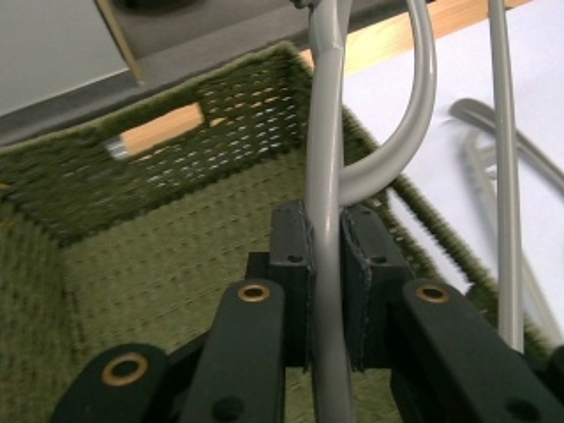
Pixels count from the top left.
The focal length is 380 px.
Based on this photo, what's the distance between the spot at pixel (171, 20) and the basket floor at (147, 265), in mm? Leave out the unit.
1625
In this photo, does the spot at pixel (171, 20) lie less than 800 millimeters from the point the shot was taken from?
Nope
Measure the straight-line distance from the spot at pixel (436, 120) to the spot at pixel (445, 231). (in mm) Leave out the unit.
243
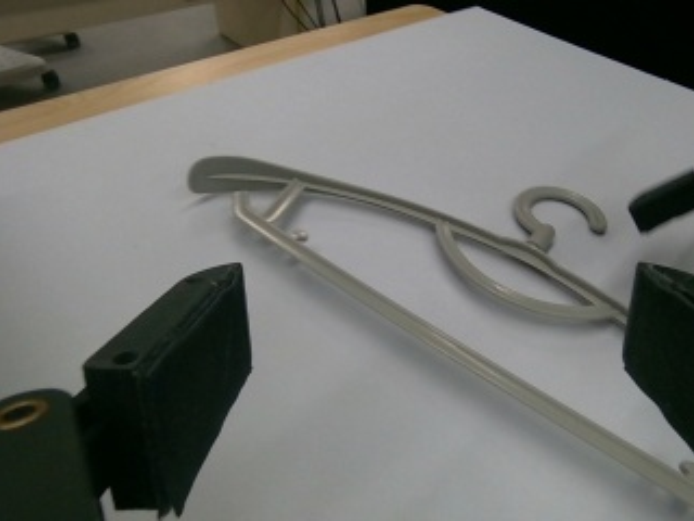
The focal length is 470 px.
Based on this photo, what's the distance between the spot at pixel (274, 413) and the spot at pixel (432, 374), in mm? Leave out the unit.
80
In this photo, does the spot at pixel (569, 55) lie less than 310 millimeters from the point the shot was taken from?
Nope
Measure the straight-line distance from the spot at pixel (569, 55) to the spot at pixel (42, 77). (in mm) Leave out the unit.
1727
